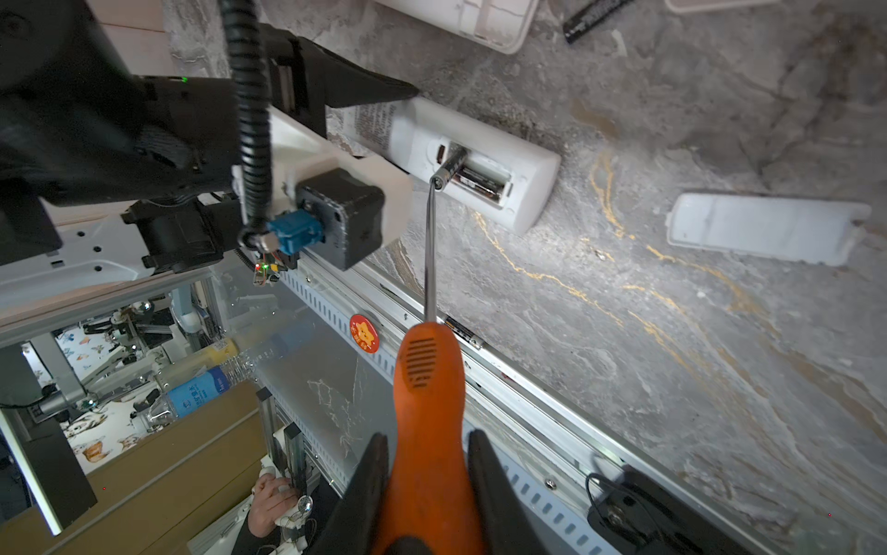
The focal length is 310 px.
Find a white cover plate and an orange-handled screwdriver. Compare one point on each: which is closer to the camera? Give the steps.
White cover plate: pixel (768, 228), depth ~ 13.8 cm
Orange-handled screwdriver: pixel (424, 374), depth ~ 8.9 cm
Depths: 8.9 < 13.8
Answer: orange-handled screwdriver
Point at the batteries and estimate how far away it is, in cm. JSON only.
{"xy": [448, 166], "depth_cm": 20.3}
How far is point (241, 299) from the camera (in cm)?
65.3
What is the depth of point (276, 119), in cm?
15.2
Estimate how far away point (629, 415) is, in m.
0.21
